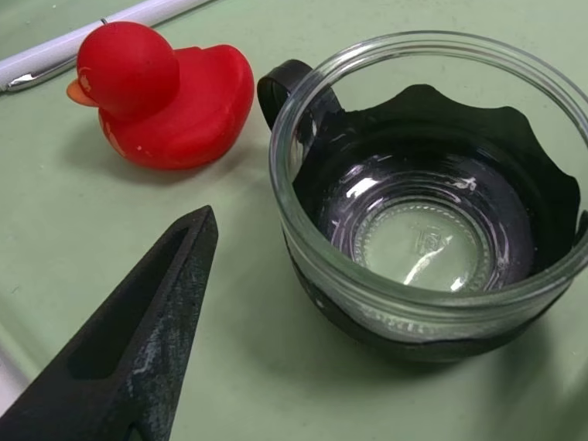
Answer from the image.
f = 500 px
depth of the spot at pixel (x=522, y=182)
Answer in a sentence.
I'd estimate 12.8 cm.
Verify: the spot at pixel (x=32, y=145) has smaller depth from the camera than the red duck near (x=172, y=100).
No
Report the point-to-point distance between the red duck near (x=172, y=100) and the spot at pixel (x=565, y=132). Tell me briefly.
Roughly 11.2 cm in a straight line.
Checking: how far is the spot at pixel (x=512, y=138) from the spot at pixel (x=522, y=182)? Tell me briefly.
Best guess: 1.2 cm.
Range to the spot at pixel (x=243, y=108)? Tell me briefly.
Around 16.7 cm.
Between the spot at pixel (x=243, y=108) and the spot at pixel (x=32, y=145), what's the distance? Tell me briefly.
Around 7.7 cm, point to point.
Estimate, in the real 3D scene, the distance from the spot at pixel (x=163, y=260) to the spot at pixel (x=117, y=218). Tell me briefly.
Best guess: 7.1 cm.
